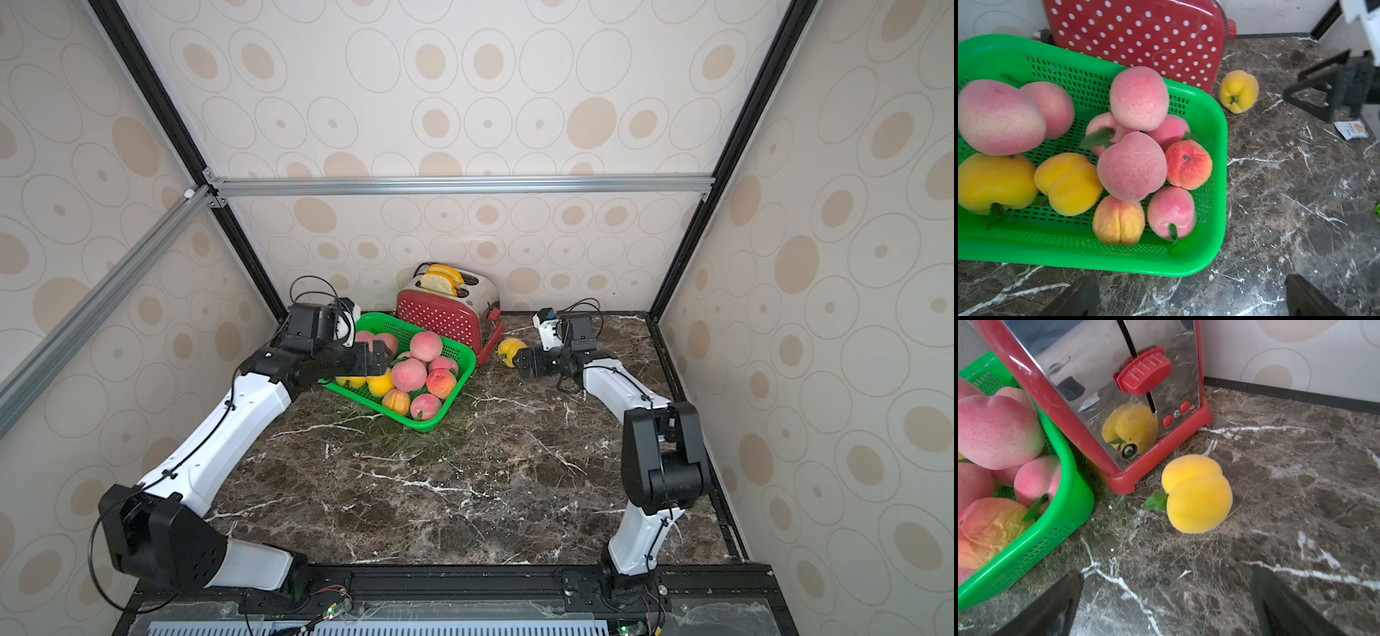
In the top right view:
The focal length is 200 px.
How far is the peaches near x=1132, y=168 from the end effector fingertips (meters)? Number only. 0.147
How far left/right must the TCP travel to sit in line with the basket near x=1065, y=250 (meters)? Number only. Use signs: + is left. 0.139
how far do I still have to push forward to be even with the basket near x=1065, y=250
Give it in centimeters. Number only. 9.5
